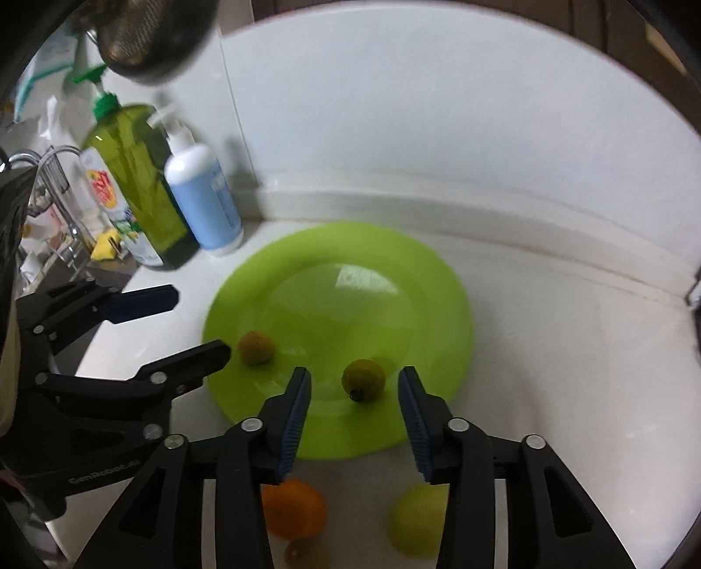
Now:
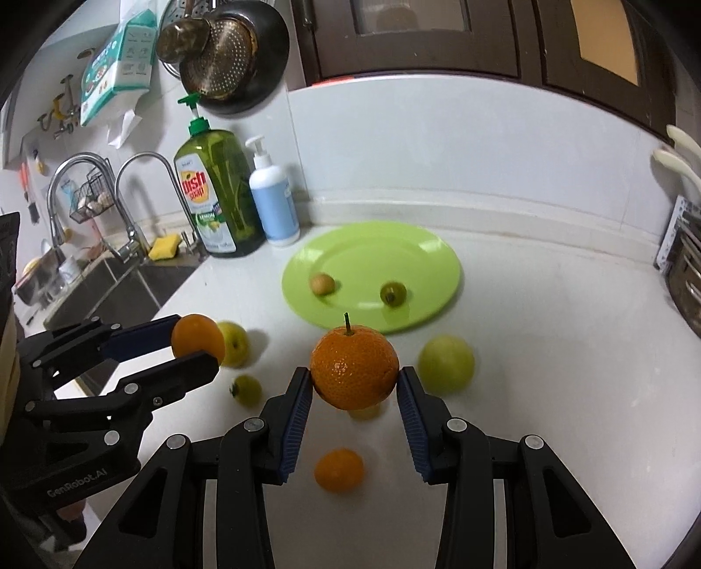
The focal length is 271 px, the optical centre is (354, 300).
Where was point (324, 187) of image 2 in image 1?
[277, 166]
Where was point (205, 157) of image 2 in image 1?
[109, 149]
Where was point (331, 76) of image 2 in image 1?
[288, 9]
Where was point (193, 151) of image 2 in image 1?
[92, 144]
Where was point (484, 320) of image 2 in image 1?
[498, 417]
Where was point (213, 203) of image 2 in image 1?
[124, 209]
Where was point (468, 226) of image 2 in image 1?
[483, 233]
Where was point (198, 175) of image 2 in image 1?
[102, 176]
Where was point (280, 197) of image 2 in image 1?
[207, 192]
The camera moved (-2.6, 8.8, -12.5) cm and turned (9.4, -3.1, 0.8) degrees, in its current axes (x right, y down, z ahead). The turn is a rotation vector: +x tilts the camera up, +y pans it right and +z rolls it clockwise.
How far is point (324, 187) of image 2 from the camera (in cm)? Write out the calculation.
In image 1: (277, 166)
Lens distortion: too large to triangulate
Depth by eye ≈ 43.6 cm
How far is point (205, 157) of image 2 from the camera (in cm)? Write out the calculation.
In image 1: (109, 149)
Lens distortion: too large to triangulate
Depth by eye ≈ 30.8 cm
